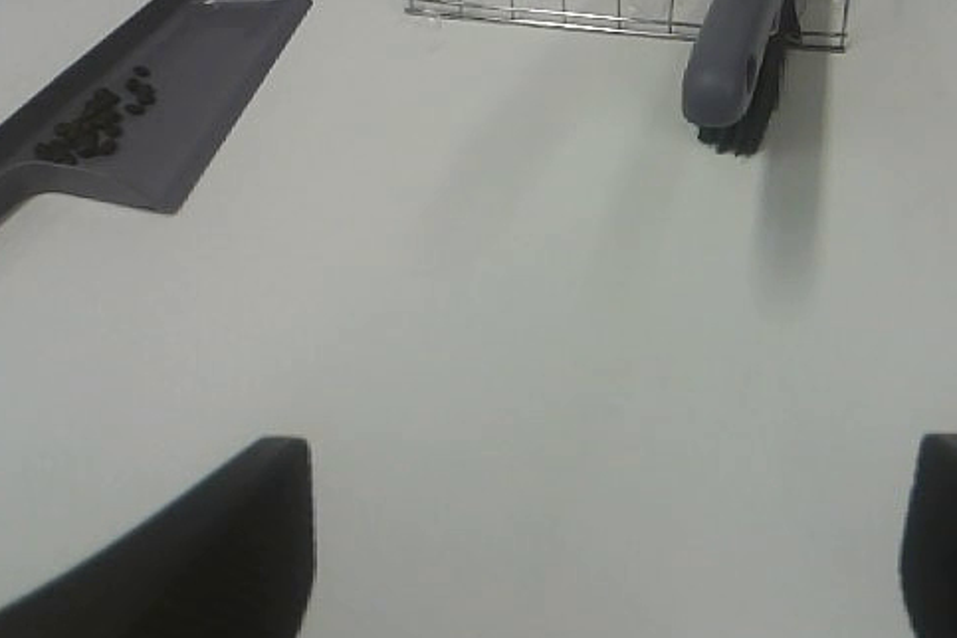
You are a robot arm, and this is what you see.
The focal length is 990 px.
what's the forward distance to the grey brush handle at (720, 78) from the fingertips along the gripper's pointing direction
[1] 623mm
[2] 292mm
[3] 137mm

2

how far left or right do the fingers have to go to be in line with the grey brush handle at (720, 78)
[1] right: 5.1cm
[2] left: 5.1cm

1

